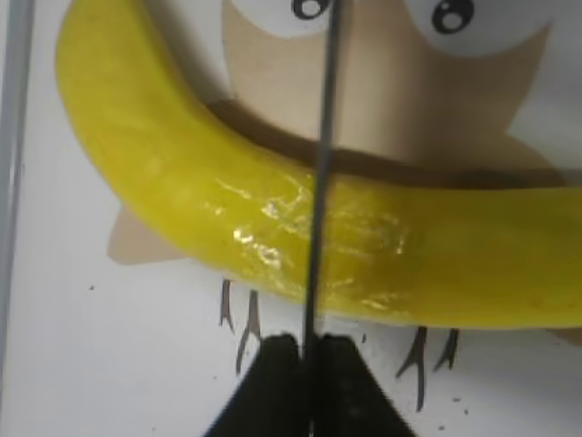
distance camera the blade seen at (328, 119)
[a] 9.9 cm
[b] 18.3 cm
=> b
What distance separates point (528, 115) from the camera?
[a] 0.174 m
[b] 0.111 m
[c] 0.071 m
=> a
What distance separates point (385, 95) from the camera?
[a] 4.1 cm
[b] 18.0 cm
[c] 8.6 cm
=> b
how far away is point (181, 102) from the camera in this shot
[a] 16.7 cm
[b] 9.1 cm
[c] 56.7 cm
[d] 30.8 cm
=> a
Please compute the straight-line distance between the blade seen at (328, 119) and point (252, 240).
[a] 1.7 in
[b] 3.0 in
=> a
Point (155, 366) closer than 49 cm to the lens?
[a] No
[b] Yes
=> b
